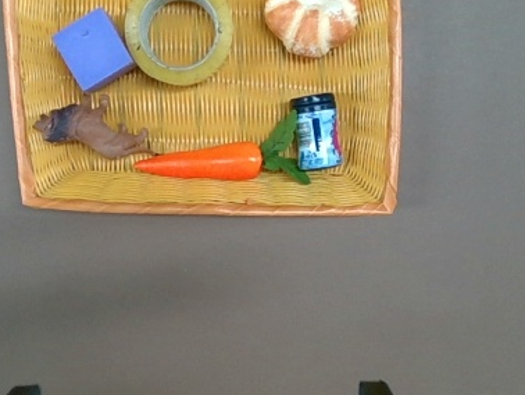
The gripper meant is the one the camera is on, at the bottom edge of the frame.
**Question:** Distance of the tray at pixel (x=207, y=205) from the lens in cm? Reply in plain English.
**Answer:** Seen from the camera, the tray at pixel (x=207, y=205) lies at a depth of 56.7 centimetres.

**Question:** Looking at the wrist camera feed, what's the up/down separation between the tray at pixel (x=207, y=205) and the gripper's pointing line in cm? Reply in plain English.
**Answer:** According to the wrist camera, the tray at pixel (x=207, y=205) sits relative to the claw's center line at 0.3 centimetres up.

